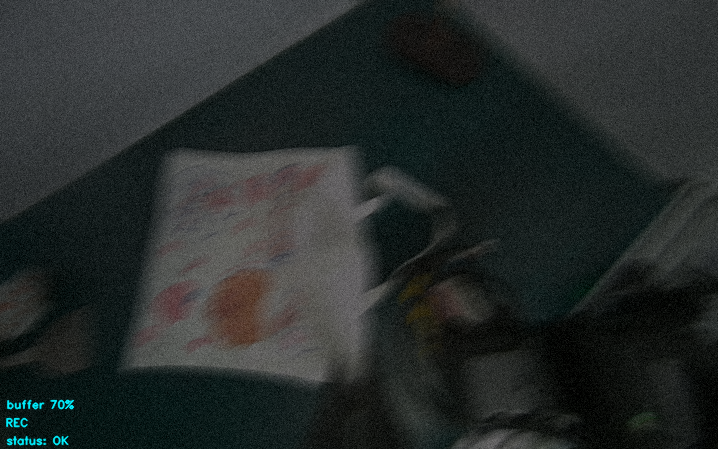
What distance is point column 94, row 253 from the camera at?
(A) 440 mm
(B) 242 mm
(A) 440 mm
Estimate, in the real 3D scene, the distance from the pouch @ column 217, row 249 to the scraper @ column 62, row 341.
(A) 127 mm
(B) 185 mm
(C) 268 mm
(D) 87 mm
(C) 268 mm
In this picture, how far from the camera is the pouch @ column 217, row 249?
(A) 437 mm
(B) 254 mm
(A) 437 mm
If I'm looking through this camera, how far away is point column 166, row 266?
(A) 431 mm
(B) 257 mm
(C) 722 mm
(A) 431 mm
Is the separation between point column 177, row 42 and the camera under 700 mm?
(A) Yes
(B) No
(A) Yes
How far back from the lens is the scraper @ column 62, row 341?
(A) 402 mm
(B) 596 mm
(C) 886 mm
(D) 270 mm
(A) 402 mm
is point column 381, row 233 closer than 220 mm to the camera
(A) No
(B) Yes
(A) No
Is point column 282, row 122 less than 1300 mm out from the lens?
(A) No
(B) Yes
(B) Yes
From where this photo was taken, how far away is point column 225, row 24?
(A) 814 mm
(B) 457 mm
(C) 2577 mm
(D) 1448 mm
(B) 457 mm
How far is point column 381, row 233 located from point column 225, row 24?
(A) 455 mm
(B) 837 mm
(A) 455 mm
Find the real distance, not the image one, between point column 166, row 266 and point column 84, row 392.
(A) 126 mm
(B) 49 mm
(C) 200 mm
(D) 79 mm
(C) 200 mm
